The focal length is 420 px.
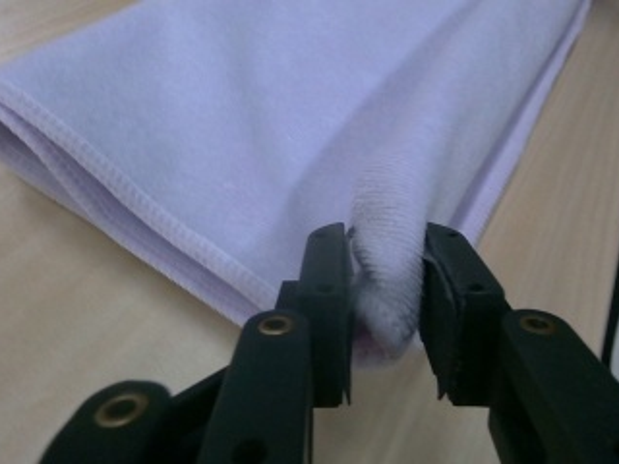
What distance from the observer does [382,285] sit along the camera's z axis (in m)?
0.092

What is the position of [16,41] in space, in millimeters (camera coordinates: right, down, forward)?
(-127, -83, 192)

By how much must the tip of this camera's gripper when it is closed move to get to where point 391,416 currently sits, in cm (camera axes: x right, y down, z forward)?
(0.7, 5.0, 1.7)

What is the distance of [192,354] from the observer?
133 mm

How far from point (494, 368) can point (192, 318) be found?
9.6 cm

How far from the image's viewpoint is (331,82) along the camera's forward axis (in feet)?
0.622

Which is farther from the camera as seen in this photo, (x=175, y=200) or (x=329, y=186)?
(x=329, y=186)

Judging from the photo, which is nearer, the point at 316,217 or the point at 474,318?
the point at 474,318

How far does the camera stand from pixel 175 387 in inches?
5.00

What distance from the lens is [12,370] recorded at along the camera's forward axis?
125 mm

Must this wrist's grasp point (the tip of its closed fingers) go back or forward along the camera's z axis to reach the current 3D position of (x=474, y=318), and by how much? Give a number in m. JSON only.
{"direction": "back", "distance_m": 0.039}

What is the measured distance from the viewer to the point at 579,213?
0.605 ft

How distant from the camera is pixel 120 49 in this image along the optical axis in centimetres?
14.7

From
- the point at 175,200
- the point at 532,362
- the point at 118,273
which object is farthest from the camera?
the point at 118,273

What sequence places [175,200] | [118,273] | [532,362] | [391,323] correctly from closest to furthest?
[532,362] → [391,323] → [175,200] → [118,273]

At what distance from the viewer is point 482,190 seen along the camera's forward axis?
18.0 centimetres

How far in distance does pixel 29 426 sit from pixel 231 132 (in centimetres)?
10.8

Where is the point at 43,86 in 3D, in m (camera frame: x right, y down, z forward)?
(-0.070, -0.038, 0.115)

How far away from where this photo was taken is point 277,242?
0.133 m

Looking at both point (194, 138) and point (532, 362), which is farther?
point (194, 138)

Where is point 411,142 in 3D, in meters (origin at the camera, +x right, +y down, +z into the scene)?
(0.033, -0.029, 0.134)

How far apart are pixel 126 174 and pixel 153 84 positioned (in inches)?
1.87

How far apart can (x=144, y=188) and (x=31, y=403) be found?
0.220 feet

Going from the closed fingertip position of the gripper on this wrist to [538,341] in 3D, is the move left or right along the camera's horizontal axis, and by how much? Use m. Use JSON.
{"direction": "right", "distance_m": 0.018}

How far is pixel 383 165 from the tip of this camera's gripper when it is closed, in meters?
0.029

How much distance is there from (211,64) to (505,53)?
137 millimetres

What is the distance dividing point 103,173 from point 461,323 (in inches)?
3.72
